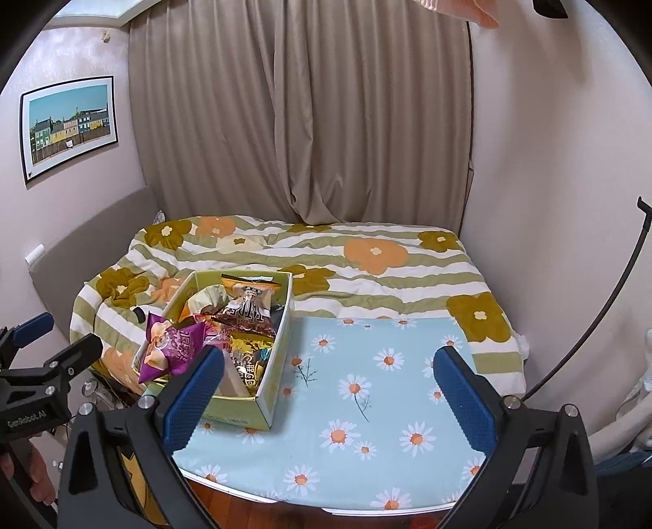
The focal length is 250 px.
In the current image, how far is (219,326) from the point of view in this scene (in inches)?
17.08

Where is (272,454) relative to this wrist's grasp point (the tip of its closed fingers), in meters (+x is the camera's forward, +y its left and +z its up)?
(0.202, 0.091, -0.258)

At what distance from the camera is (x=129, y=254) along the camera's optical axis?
1001 mm

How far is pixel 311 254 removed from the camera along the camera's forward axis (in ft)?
3.826

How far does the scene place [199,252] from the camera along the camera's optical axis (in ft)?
3.964

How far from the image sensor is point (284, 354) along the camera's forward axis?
481 millimetres

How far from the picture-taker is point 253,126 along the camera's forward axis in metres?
1.251

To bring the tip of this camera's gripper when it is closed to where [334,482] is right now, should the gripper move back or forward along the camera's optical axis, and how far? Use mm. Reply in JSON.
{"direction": "forward", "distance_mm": 162}

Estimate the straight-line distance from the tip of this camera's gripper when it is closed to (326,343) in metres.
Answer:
0.420

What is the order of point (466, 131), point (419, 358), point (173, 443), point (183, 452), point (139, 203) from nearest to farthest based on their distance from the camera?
point (173, 443)
point (183, 452)
point (419, 358)
point (466, 131)
point (139, 203)

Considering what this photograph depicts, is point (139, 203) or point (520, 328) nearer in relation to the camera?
point (520, 328)

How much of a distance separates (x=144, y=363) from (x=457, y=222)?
1655 mm

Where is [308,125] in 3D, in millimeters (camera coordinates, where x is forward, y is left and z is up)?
(1114, 92, 777)

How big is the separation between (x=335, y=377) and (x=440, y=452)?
24.9 cm

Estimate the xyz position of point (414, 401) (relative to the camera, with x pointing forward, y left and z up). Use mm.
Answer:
(403, -163, -229)

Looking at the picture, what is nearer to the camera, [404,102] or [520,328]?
[520,328]

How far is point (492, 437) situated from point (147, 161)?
1.981 m

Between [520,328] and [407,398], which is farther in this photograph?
[520,328]

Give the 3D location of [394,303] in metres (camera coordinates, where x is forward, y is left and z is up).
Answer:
(0.898, -0.251, -0.096)

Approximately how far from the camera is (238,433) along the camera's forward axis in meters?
0.362

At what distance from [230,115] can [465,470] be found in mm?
1771

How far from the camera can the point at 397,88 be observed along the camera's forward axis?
3.516 ft

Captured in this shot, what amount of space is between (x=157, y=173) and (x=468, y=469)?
2.048m

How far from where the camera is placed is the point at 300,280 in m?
0.991

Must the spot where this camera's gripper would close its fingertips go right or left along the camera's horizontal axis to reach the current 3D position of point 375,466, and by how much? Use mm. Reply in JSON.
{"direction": "right", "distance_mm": 76}

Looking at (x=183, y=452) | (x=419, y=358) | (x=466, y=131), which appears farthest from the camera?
(x=466, y=131)

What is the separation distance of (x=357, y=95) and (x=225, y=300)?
124.3 cm
